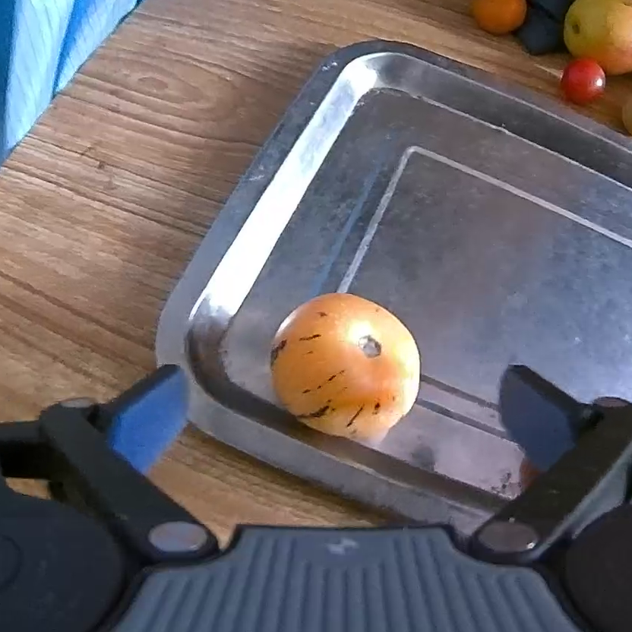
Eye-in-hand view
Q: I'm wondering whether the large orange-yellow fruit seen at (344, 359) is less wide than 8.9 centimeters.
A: Yep
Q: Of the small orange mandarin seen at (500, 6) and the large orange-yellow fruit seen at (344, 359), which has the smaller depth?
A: large orange-yellow fruit
